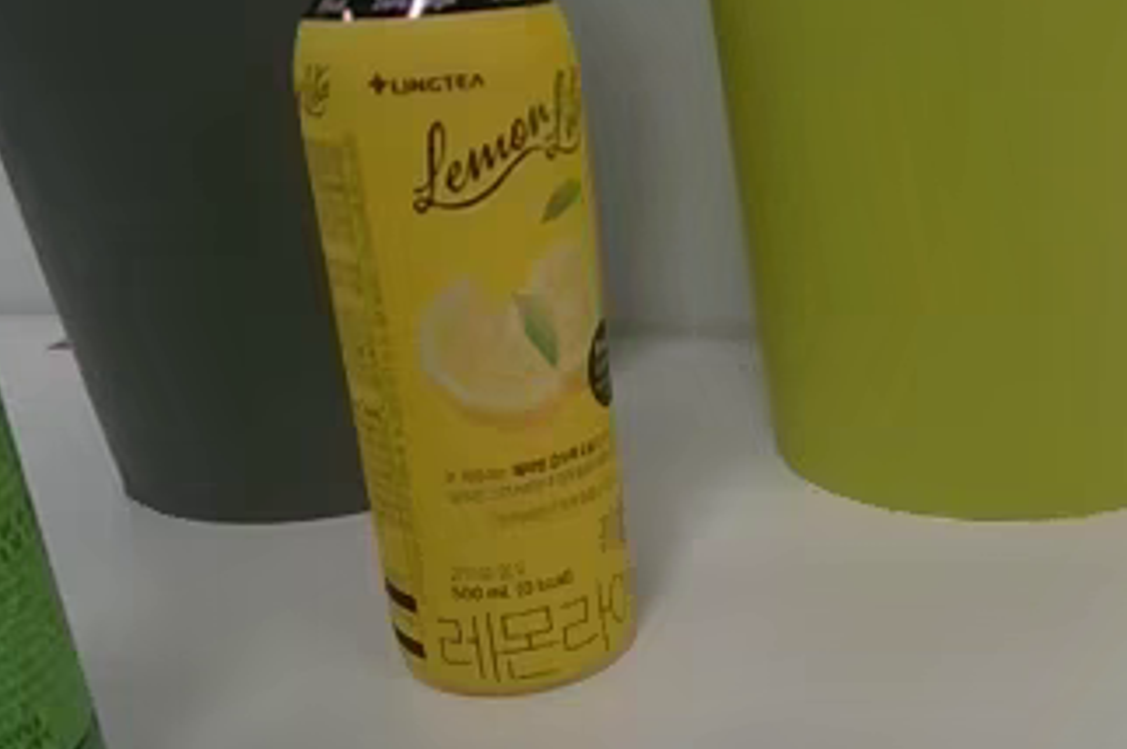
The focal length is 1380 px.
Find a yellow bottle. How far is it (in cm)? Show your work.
Position in the image: (442, 124)
Edges: (327, 256), (593, 212)
Size in the image = √((593 - 327)² + (256 - 212)²) = 270 px
Physical size ≈ 6.1 cm
Distance = focal length × physical size / size in the image = 1380 × 6.1 / 270 = 31.2 cm
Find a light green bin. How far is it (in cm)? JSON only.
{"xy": [1009, 36], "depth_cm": 36.1}
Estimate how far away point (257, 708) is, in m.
0.353
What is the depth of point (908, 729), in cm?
32.9
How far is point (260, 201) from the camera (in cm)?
40.4
